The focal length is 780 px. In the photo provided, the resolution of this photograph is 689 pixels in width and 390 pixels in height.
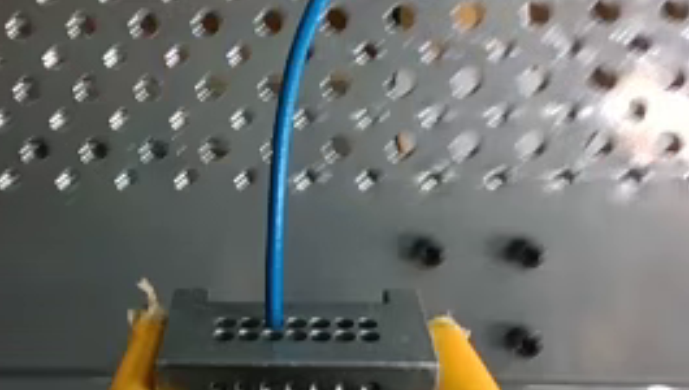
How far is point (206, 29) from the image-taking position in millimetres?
247

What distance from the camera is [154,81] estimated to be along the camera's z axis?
249 millimetres

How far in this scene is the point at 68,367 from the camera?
10.40 inches

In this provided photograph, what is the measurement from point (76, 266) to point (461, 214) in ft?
0.42

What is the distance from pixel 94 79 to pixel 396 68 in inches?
3.77

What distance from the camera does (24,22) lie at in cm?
24.6

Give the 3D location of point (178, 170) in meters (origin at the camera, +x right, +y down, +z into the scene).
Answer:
(-0.054, -0.008, 0.252)

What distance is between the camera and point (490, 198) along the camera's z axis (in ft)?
0.82

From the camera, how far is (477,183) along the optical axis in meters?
0.25

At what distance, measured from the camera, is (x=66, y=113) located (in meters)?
0.25

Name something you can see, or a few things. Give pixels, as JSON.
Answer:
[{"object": "blue cable", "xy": [282, 154]}, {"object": "grey connector", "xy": [292, 344]}]

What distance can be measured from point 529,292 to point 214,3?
0.14 meters

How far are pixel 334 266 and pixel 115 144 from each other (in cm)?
8.2

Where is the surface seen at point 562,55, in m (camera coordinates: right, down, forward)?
(0.065, -0.042, 0.244)

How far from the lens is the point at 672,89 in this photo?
24.5 centimetres
